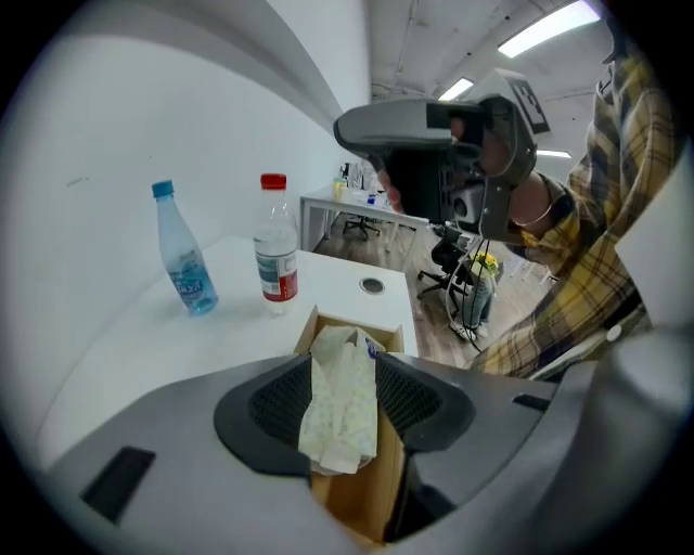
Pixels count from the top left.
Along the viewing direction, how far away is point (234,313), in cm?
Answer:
28.4 centimeters.
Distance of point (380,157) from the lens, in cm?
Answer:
About 12.7 centimeters from the camera.
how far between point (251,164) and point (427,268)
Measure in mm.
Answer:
About 2042 millimeters.
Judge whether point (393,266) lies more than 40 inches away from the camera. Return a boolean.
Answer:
true
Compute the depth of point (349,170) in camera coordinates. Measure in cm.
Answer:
It's about 218.3 centimeters away.
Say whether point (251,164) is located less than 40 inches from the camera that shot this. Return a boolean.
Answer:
true
